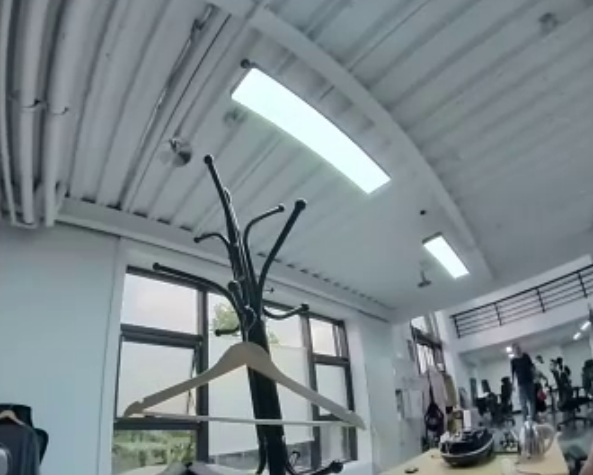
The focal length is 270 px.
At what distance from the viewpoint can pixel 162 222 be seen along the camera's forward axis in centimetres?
233.3

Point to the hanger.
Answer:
(245,371)

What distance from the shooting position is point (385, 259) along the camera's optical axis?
353.9cm

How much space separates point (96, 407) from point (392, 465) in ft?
12.653

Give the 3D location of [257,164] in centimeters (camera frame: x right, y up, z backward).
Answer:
(-26.1, 53.7, -206.6)

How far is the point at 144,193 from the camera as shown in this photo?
2.028 meters

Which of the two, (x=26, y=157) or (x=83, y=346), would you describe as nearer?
(x=26, y=157)

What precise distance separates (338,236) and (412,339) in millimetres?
3594

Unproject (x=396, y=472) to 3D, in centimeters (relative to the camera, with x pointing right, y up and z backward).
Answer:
(72.3, -129.1, -129.8)

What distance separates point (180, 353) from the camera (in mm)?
2235

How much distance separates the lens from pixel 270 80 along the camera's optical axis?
1.286 m

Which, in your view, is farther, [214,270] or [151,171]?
[214,270]

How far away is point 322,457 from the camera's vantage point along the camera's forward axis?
2.906m

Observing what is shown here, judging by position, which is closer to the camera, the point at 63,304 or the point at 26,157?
the point at 26,157

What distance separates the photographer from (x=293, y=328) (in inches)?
140.76

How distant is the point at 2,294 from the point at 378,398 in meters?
4.509

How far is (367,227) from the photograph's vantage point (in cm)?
294.5

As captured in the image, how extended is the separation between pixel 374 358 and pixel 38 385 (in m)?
4.272
